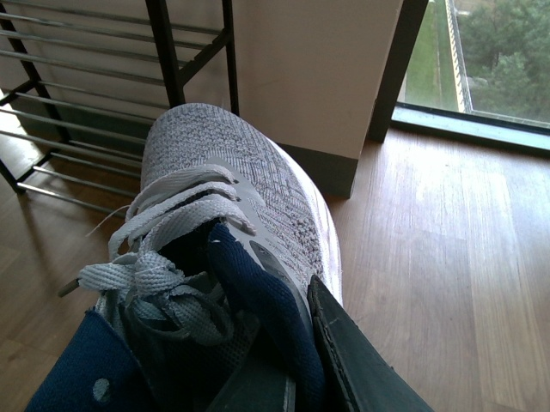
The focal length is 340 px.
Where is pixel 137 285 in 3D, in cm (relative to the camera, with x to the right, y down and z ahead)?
(-3.8, 2.1, 9.4)

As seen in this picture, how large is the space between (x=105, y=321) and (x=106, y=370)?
0.040 feet

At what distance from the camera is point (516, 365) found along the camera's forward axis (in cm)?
59.0

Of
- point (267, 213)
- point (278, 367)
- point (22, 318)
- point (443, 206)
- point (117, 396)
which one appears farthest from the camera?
point (443, 206)

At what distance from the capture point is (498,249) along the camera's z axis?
0.75 metres

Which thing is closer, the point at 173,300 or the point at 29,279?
the point at 173,300

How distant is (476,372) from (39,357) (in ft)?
2.55

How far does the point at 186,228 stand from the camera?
0.320 feet

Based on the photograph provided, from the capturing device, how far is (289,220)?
13.5cm

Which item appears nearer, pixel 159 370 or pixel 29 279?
pixel 159 370

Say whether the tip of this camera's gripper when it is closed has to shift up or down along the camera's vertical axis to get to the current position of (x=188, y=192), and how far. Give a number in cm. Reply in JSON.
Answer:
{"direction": "up", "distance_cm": 2.8}

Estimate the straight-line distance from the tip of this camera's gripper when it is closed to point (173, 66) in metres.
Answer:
0.43

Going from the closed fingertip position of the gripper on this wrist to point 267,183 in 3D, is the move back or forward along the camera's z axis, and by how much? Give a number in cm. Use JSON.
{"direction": "forward", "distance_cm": 4.8}

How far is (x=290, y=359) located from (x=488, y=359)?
0.69 metres

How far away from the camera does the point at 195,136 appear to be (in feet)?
0.58

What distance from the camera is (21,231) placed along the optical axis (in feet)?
2.66

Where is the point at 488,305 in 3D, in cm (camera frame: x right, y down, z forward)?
(41.8, 18.8, 66.4)

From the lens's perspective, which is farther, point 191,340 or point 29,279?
point 29,279

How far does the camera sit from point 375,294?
2.219 ft

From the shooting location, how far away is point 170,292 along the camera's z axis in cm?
9.4

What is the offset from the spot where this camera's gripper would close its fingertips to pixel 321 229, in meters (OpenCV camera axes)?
(0.012, -0.014, 0.043)

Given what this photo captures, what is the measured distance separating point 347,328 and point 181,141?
134mm

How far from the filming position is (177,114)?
198 millimetres

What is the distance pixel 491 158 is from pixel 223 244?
3.542ft

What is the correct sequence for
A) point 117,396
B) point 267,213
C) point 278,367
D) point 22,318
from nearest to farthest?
point 278,367 → point 117,396 → point 267,213 → point 22,318

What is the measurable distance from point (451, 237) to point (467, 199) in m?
0.14

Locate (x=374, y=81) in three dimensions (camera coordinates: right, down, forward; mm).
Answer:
(178, -231, 613)
